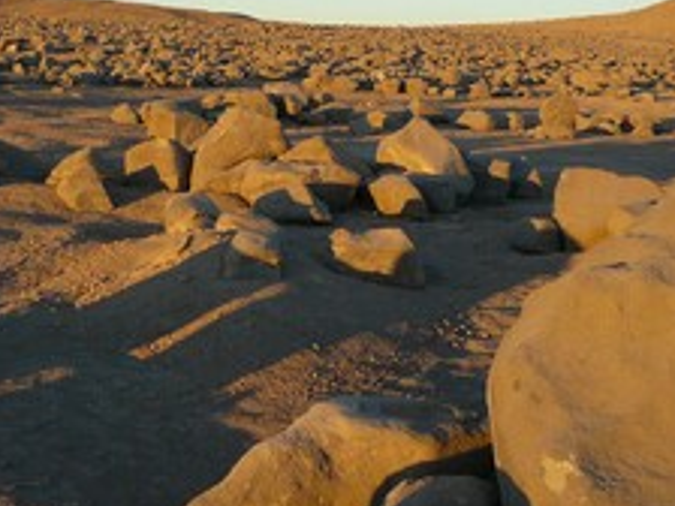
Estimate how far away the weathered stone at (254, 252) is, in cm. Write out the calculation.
Opposite edges: (225, 256), (282, 256)
Actual size ~ 29.2 cm
Size in pixels = 282 - 225 = 57 px
Focal length ~ 1100 px
Depth = focal length * actual size / size in pixels = 1100 * 29.2 / 57 = 563.5 cm
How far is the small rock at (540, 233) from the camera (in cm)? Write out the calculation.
Opposite edges: (509, 237), (563, 237)
Actual size ~ 33.3 cm
Size in pixels = 563 - 509 = 54 px
Depth = focal length * actual size / size in pixels = 1100 * 33.3 / 54 = 678.3 cm
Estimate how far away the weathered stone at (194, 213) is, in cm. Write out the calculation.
Opposite edges: (162, 213), (219, 213)
Actual size ~ 35.0 cm
Size in pixels = 219 - 162 = 57 px
Depth = focal length * actual size / size in pixels = 1100 * 35.0 / 57 = 675.4 cm
